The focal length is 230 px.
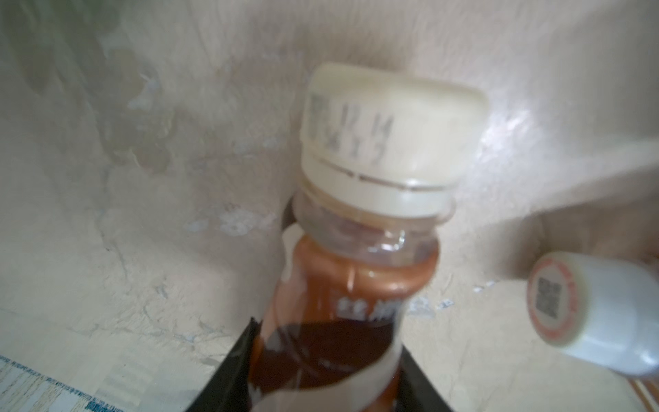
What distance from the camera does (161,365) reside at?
0.184 meters

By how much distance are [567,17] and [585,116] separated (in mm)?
24

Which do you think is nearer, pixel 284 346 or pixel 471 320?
pixel 284 346

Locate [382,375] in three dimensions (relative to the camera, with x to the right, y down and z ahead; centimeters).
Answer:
(1.7, 4.3, 6.0)

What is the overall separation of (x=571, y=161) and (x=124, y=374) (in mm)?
323

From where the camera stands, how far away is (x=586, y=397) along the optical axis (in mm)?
138

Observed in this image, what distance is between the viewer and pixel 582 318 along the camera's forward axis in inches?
2.57

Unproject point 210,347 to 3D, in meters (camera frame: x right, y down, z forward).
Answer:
(-0.072, 0.094, 0.157)

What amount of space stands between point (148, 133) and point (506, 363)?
0.199 meters

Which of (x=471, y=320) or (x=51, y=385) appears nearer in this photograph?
(x=471, y=320)

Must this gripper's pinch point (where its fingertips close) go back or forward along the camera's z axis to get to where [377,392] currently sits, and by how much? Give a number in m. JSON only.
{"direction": "back", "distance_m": 0.035}

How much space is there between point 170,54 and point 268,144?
0.109 ft

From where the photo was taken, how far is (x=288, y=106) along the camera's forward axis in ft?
0.215

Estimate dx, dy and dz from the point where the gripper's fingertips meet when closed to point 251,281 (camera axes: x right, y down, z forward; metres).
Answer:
(-0.031, -0.013, 0.018)

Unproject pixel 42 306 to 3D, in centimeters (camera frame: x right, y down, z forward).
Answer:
(-18.0, 6.6, 15.1)

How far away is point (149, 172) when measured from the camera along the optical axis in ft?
0.273

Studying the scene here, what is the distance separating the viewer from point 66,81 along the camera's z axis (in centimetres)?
6.9

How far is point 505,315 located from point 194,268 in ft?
0.482

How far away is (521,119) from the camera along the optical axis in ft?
0.201

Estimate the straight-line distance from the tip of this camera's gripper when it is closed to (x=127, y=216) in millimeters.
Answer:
90

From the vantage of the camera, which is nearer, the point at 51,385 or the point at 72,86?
the point at 72,86

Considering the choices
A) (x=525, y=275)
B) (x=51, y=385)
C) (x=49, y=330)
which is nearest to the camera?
(x=525, y=275)

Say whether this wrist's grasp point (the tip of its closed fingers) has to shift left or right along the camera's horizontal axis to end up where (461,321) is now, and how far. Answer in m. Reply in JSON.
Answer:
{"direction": "right", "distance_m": 0.071}

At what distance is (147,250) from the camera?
10.8cm

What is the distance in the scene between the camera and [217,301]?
125 mm

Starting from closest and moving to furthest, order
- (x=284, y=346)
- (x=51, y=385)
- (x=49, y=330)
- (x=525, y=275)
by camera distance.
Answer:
1. (x=284, y=346)
2. (x=525, y=275)
3. (x=49, y=330)
4. (x=51, y=385)

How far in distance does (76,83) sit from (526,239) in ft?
0.506
